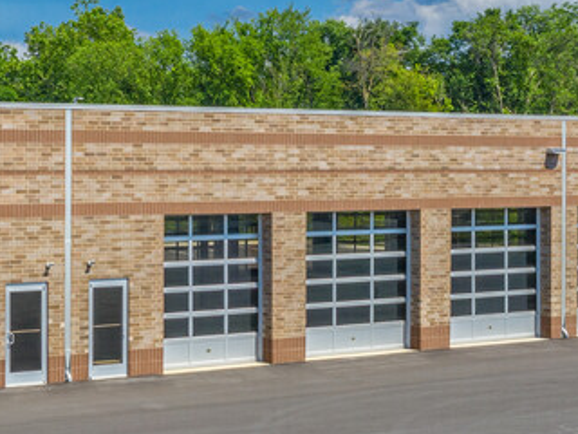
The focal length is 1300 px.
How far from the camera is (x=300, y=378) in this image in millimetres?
27305

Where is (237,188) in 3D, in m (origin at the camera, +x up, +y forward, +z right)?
(0.61, 28.77, -1.14)

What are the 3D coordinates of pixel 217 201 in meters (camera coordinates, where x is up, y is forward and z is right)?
(0.33, 28.49, -1.56)

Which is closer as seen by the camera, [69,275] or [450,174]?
[69,275]

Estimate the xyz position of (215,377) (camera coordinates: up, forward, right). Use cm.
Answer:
(-341, 2759, -156)

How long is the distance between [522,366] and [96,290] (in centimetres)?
965

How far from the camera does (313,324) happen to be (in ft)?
99.7

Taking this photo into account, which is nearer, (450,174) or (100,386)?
(100,386)

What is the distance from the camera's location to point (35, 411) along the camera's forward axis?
2328cm

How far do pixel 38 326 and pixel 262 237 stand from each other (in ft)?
19.1

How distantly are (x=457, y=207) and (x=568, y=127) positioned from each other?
4154 mm

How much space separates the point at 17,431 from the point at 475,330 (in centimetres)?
1481

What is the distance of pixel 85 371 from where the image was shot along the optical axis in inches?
1052

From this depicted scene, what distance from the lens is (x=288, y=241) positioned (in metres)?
29.5

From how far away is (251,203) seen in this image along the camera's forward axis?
28967 mm

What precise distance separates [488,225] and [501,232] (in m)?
0.46

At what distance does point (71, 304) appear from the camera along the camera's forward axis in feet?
87.1

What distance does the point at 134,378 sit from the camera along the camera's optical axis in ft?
89.3

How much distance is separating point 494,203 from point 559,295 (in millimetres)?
3253

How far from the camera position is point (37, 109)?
26.3 meters
